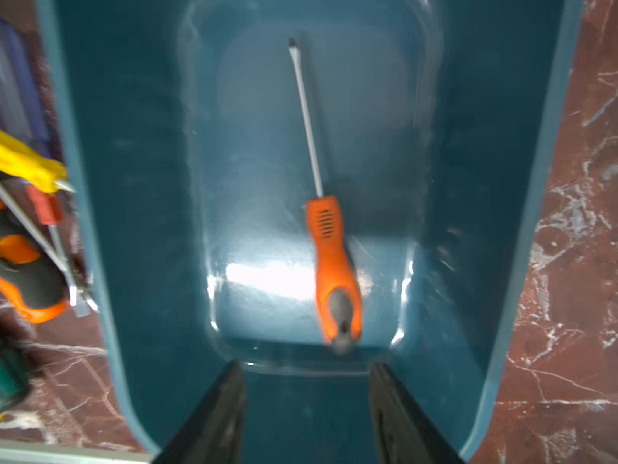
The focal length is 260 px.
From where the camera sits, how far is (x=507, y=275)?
0.320ft

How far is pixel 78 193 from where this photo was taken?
9.5cm

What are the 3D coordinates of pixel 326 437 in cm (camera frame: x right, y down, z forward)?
(1.0, 10.7, 14.7)

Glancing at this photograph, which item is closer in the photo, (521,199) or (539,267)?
(521,199)

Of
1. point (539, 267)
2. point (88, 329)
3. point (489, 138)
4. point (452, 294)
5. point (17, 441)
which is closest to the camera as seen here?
point (489, 138)

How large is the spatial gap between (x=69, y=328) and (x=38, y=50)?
17.3 cm

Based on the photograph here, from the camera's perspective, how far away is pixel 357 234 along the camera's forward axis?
0.16m

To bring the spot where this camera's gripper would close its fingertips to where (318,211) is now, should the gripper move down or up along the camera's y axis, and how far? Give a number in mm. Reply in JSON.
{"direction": "up", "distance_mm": 60}

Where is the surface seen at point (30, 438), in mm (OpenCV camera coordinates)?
(-241, 166, 225)

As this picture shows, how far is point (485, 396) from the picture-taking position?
0.362ft

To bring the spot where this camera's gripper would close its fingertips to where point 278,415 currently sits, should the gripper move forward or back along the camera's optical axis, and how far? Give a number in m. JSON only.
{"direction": "forward", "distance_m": 0.061}

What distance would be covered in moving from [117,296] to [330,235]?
0.10 meters

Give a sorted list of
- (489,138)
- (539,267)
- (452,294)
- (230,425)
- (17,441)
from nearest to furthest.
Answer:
(230,425), (489,138), (452,294), (539,267), (17,441)

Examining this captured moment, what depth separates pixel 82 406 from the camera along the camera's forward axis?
0.697 feet

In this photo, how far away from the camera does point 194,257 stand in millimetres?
160

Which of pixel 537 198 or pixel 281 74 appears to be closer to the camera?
pixel 537 198

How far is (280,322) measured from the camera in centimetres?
17.7

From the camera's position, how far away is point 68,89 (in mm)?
87

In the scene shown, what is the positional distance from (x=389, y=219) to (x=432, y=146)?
0.04m

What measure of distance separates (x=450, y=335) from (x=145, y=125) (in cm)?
17.4

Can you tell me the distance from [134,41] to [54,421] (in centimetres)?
28.5

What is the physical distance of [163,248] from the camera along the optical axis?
0.13 meters

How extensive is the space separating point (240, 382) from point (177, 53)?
0.15 metres

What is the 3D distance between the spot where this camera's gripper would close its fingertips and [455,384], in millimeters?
80

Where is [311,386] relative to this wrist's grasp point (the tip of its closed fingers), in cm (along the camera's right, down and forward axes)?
(0.2, 4.5, 7.6)

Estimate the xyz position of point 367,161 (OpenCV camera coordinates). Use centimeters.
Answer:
(3.3, -3.7, 14.7)

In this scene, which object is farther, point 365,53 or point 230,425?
point 365,53
